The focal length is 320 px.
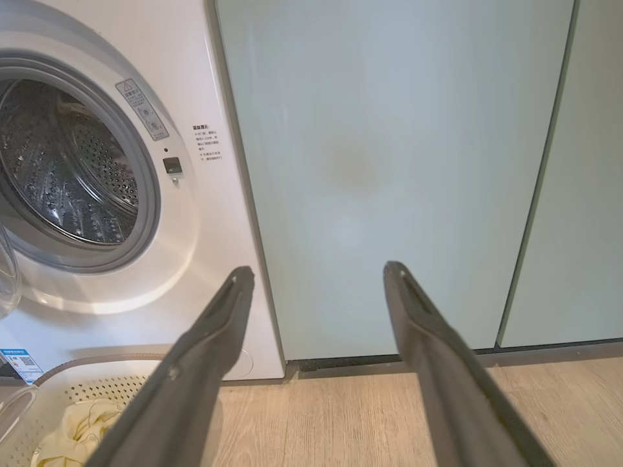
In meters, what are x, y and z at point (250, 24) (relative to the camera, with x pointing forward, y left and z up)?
(0.358, 0.069, 0.237)

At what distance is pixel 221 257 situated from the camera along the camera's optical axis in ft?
1.67

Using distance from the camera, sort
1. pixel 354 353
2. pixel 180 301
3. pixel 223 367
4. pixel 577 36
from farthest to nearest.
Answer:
pixel 354 353
pixel 180 301
pixel 577 36
pixel 223 367

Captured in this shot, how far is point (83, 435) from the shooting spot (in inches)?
21.18

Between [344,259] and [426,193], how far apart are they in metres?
0.16

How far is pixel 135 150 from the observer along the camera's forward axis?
0.44m

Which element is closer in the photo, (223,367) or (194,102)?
(223,367)

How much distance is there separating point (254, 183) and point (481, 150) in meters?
0.31

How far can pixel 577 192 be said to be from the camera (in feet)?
1.47

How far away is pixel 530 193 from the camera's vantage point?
1.480 feet

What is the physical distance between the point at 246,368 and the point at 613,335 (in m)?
0.72

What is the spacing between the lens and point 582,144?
0.41 meters

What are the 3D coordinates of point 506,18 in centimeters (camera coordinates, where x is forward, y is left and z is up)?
(34.9, -22.4, 24.7)

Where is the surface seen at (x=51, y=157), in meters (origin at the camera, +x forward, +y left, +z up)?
(0.526, 0.430, 0.125)

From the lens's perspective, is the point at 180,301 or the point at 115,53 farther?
the point at 180,301

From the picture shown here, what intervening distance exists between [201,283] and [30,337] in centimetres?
39.6

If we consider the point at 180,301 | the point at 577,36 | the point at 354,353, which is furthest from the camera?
the point at 354,353

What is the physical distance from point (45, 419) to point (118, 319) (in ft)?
0.68

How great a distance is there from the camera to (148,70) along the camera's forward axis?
381 millimetres

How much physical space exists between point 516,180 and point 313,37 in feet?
1.10

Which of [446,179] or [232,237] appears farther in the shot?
[232,237]

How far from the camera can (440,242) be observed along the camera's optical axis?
0.49 m

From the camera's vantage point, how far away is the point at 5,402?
1.637ft
